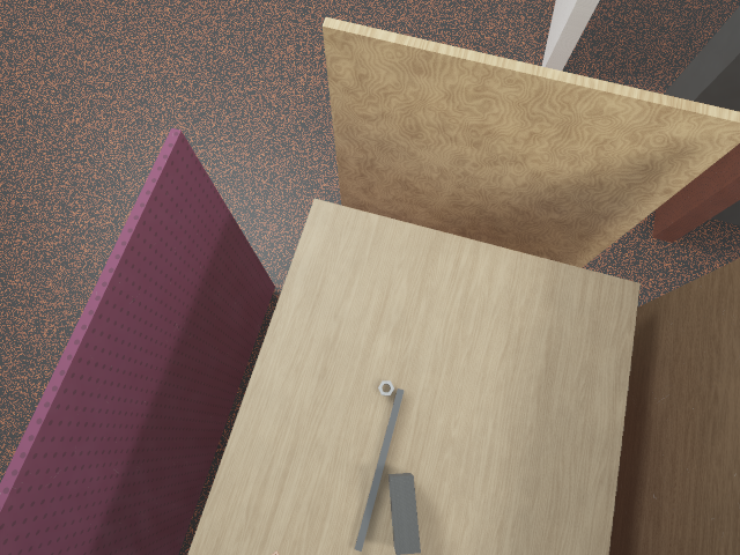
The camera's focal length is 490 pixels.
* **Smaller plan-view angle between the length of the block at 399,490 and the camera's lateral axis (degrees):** 86
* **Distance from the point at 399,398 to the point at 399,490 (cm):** 16
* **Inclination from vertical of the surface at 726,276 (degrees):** 0
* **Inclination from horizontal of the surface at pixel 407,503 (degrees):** 0
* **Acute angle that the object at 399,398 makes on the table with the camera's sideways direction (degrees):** 74
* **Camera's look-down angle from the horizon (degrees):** 72
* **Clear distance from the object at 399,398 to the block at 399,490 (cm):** 1
